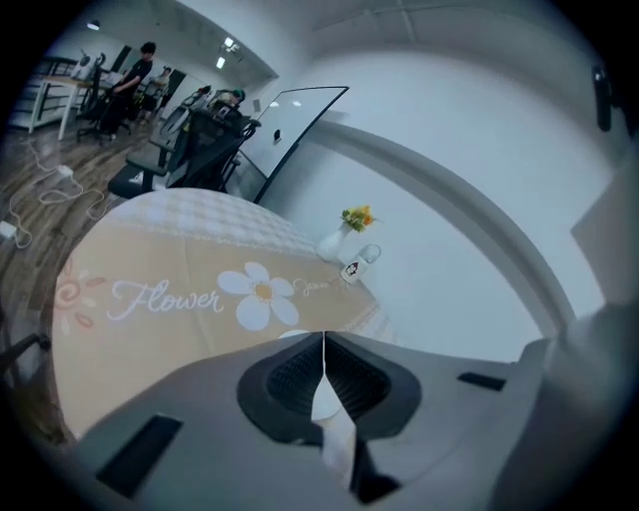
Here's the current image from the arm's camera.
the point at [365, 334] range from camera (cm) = 42.0
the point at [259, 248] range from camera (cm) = 42.5
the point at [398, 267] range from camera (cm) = 75.0
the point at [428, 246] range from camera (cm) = 68.0
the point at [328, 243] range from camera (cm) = 67.9
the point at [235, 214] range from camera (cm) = 48.4
